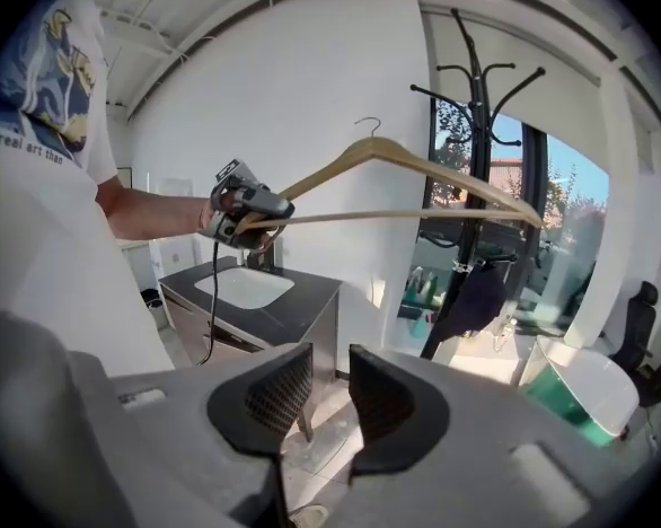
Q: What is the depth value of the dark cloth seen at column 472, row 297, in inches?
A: Approximately 13.3 inches
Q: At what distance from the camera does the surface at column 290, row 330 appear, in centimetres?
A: Approximately 47.2 centimetres
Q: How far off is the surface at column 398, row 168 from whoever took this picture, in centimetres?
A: Approximately 59.4 centimetres
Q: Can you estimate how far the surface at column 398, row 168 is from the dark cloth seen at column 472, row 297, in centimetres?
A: Approximately 53.1 centimetres
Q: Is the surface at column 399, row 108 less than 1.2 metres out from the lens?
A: Yes
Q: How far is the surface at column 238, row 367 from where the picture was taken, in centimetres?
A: Approximately 6.9 centimetres
